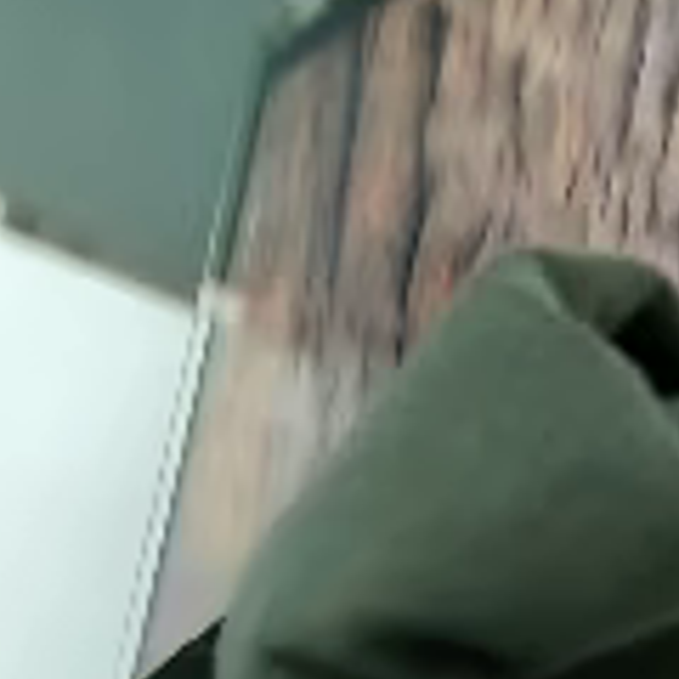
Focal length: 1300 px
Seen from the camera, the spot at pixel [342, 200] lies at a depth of 108.6cm.
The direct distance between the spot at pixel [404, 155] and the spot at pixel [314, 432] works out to 22.8cm.
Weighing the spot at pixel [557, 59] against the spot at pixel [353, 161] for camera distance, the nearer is the spot at pixel [557, 59].
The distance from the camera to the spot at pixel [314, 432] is 97.7cm.
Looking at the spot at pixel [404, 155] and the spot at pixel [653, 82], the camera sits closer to the spot at pixel [653, 82].
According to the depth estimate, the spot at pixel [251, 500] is 101.7cm from the camera.
